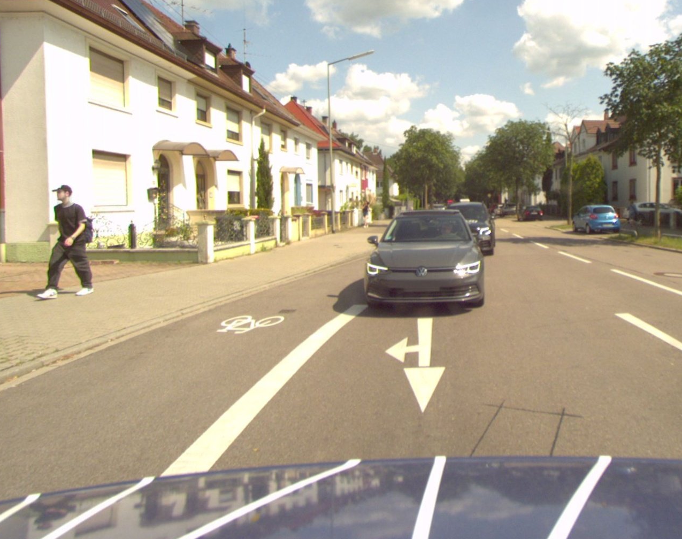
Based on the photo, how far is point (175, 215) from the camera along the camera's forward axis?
18.9 meters

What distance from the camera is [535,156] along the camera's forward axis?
4695cm

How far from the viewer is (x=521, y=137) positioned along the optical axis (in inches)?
1790

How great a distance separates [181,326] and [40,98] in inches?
341

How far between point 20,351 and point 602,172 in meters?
40.5

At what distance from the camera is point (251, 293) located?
9.96 m

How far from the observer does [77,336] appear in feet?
23.5

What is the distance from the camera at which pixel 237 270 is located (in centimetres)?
1263

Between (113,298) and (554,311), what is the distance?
744 centimetres

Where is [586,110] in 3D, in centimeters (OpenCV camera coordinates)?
(1455, -927, 2566)

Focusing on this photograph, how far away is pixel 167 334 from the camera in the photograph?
7.29 metres

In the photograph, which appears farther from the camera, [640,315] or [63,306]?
[63,306]

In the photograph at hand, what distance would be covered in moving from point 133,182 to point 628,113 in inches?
671

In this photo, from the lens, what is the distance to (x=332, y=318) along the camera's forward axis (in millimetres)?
7540

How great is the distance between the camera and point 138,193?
16.6 m

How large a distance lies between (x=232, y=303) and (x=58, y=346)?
9.12ft

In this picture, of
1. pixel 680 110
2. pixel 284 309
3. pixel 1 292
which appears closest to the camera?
pixel 284 309

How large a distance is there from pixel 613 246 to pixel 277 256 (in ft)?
42.1

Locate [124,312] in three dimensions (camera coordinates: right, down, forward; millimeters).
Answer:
(-3140, 593, 8433)

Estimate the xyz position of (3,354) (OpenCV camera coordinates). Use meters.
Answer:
(-3.57, 0.87, 6.43)

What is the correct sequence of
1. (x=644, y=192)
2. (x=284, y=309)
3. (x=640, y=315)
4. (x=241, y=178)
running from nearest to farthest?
(x=640, y=315) → (x=284, y=309) → (x=241, y=178) → (x=644, y=192)

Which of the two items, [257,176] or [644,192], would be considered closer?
[257,176]

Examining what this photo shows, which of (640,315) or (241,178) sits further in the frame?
(241,178)
